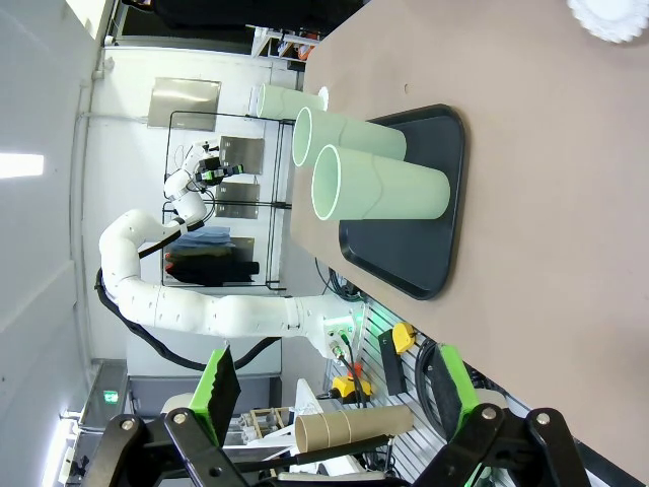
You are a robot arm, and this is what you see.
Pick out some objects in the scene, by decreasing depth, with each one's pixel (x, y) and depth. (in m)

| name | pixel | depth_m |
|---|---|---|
| black garment | [206, 271] | 4.160 |
| green exit sign | [110, 397] | 3.878 |
| light green cup | [277, 102] | 0.828 |
| brown cardboard tube | [388, 420] | 0.722 |
| brown cardboard tube | [339, 432] | 0.669 |
| brown cardboard tube | [311, 431] | 0.658 |
| black tray | [415, 257] | 0.514 |
| light green cup | [313, 129] | 0.469 |
| light green cup | [348, 184] | 0.381 |

